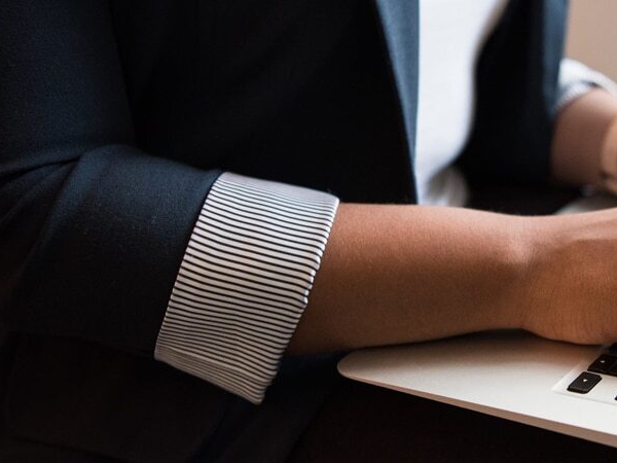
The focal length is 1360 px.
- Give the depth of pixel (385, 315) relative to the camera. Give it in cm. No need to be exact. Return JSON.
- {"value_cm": 75}
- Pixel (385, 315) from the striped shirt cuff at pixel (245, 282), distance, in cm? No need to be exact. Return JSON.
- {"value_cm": 8}
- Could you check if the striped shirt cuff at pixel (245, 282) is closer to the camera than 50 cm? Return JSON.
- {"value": false}
